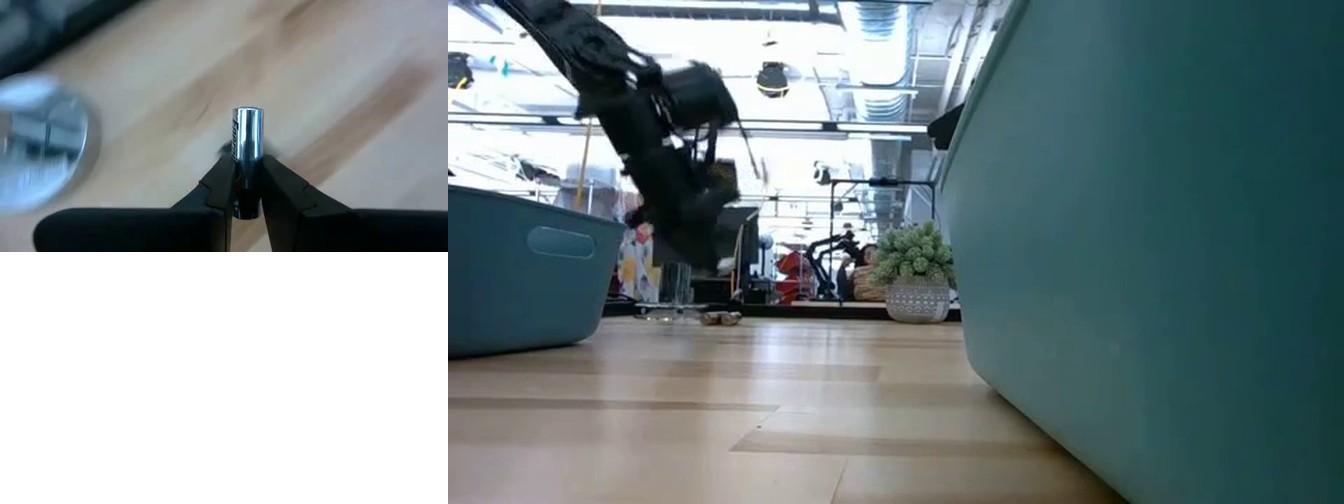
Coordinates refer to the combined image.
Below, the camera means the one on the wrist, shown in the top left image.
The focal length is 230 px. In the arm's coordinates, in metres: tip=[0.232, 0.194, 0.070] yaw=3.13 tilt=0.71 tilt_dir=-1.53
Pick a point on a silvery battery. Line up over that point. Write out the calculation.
Silvery battery: pixel (246, 136)
Going straight down, the gripper lands at: (246, 168)
Offset right in the image ≈ -0.001 m
Offset up in the image ≈ 0.010 m
Image right, in the arm's axes = (cos(yaw), sin(yaw)) = (cos(3.13), sin(3.13)) = (-1.000, 0.012)
Image up, in the arm's axes = (-sin(yaw), cos(yaw)) = (-0.012, -1.000)
Move = offset right · image right + offset up · image up = -0.001 · (-1.000, 0.012) + 0.010 · (-0.012, -1.000) = (0.001, -0.010) m
New position = tip + move = (0.232, 0.194) + (0.001, -0.010) = (0.233, 0.184) m
Length of the move = √(0.001² + (-0.010)²) = 0.010 m
Lined up to begin with (within 0.02 m)? 0.010 < 0.02, so yes
